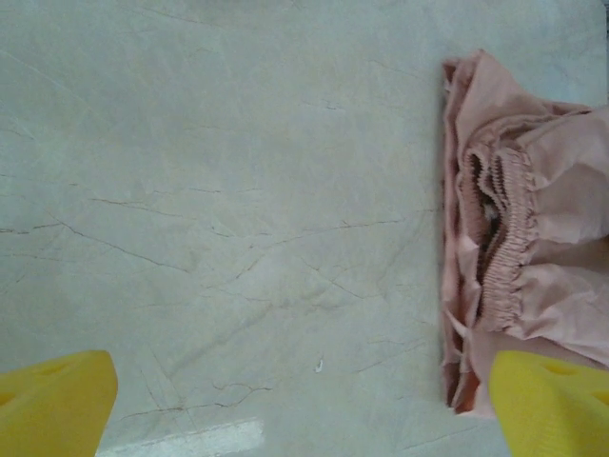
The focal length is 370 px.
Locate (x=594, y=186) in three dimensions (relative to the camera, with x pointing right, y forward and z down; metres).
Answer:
(0.271, 0.339, -0.040)

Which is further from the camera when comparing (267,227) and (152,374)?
(267,227)

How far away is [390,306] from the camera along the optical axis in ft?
0.903

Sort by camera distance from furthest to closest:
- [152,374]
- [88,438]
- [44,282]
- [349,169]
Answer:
[349,169], [152,374], [44,282], [88,438]

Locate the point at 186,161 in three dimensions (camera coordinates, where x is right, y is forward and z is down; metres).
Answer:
(-0.057, 0.189, -0.035)

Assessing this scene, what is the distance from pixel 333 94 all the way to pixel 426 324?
191 mm

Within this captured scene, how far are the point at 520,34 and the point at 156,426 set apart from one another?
0.523m

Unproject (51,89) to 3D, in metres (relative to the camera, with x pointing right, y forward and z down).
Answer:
(-0.105, 0.156, -0.059)

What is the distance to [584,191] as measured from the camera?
1.093 ft

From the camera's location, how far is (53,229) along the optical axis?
15.5cm

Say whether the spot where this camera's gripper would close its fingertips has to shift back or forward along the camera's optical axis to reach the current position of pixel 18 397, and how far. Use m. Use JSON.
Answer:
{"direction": "back", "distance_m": 0.025}

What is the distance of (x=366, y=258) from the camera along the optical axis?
26.3 cm

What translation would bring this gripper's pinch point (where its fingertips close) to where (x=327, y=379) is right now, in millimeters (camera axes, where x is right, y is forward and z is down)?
(18, 144, 60)

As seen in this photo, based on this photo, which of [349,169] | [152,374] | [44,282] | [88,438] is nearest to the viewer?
[88,438]

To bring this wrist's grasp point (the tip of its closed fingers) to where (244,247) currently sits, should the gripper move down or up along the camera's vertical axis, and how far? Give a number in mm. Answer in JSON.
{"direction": "up", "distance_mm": 26}

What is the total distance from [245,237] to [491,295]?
8.73 inches

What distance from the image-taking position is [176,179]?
0.186 meters

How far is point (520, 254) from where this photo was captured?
301mm

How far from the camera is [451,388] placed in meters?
0.311

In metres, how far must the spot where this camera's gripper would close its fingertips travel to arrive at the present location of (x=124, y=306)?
0.111

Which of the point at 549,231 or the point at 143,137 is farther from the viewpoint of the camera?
the point at 549,231

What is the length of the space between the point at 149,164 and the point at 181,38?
69 millimetres

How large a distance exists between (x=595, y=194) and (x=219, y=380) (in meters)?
0.361

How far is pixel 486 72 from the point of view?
31.6cm

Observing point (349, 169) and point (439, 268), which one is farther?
point (439, 268)

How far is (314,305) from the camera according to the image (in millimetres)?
234

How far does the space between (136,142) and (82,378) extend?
123mm
